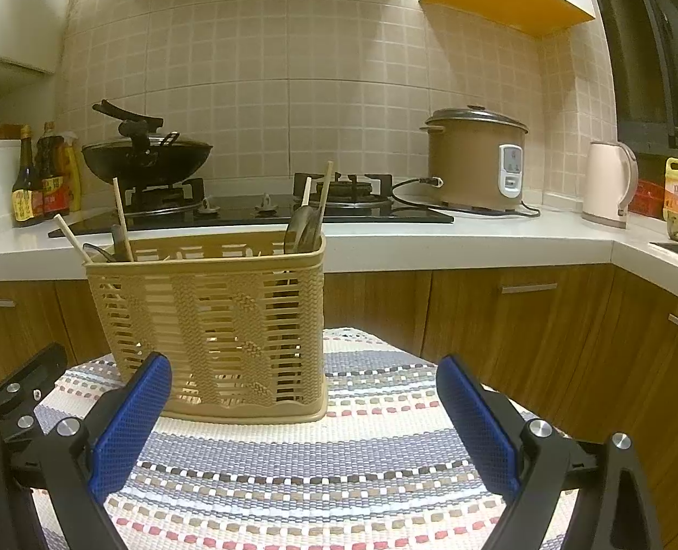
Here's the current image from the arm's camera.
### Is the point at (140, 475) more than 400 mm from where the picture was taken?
No

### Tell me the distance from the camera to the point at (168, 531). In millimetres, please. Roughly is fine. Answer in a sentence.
That's 147 mm.

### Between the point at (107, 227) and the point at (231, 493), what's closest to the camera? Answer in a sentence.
The nearer one is the point at (231, 493).

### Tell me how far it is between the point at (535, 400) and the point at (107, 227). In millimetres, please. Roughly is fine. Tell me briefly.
963 mm

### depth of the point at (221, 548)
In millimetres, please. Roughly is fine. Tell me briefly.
Roughly 144 mm from the viewpoint.

